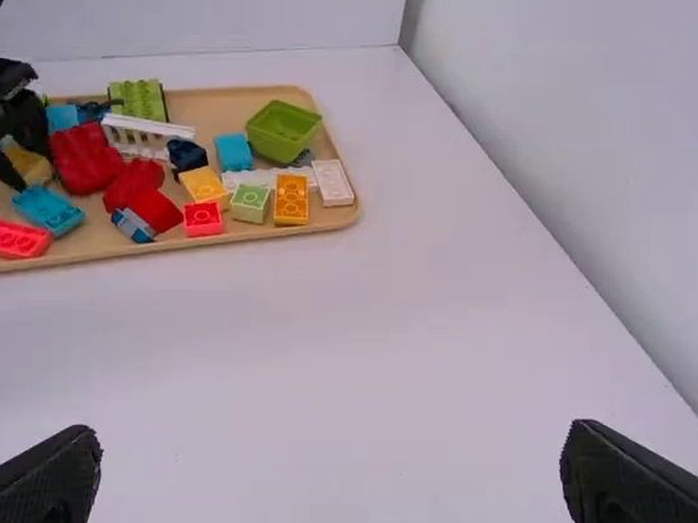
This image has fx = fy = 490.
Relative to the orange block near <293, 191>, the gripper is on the right.
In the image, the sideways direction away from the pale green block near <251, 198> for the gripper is right.
